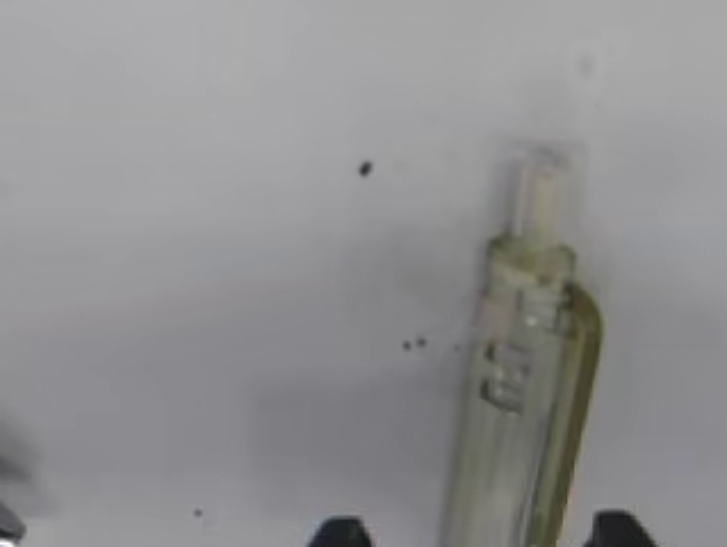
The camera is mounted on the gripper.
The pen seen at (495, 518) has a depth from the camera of 14.2 cm.
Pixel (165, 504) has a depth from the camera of 15.3 cm.
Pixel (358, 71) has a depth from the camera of 13.2 cm.
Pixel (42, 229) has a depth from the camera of 14.2 cm.
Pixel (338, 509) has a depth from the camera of 15.2 cm.
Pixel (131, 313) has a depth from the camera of 14.4 cm.
